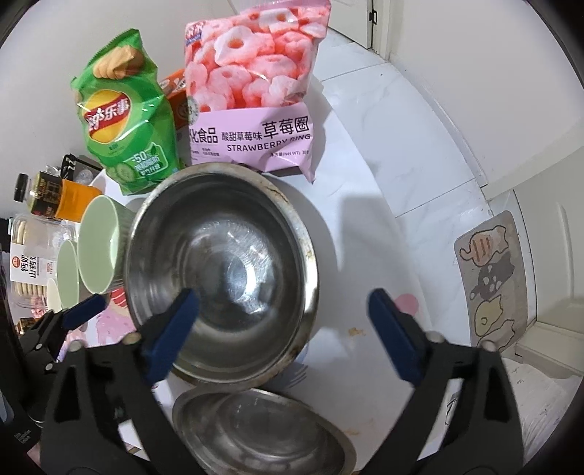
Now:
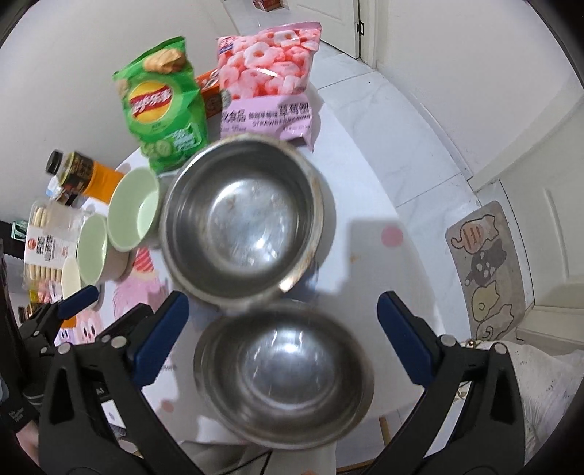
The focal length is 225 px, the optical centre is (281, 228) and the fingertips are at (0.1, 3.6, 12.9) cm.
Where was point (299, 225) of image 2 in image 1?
[287, 284]
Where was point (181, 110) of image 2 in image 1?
[141, 126]
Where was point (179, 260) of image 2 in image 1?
[146, 316]
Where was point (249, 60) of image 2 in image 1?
[222, 54]
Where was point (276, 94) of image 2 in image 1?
[259, 105]
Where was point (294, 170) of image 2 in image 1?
[278, 216]
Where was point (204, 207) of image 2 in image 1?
[175, 251]
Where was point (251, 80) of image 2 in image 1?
[224, 83]
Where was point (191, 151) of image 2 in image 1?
[157, 176]
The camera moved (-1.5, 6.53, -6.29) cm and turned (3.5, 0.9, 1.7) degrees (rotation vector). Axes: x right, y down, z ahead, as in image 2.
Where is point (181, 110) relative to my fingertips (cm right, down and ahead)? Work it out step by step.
Same point in image 1: (141, 126)
Lens distortion: too large to triangulate
Depth ≈ 23.7 cm
Right of the camera ≈ -12.7 cm
Down from the camera ≈ -15.0 cm
From the fingertips = (right, down, depth) - fingertips = (-12.7, -15.0, 23.7) - (0.1, 3.6, 12.9) = (-12.8, -18.6, 10.8) cm
Would closing now pinch that exact spot? no
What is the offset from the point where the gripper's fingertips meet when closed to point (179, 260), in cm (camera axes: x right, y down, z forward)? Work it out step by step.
Same point in image 1: (146, 316)
Lens distortion: too large to triangulate
Depth ≈ 23.3 cm
Right of the camera ≈ -11.5 cm
Down from the camera ≈ 3.5 cm
From the fingertips = (right, down, depth) - fingertips = (-11.5, 3.5, 23.3) - (0.1, 3.6, 12.9) = (-11.6, -0.1, 10.4) cm
Would closing now pinch that exact spot? no
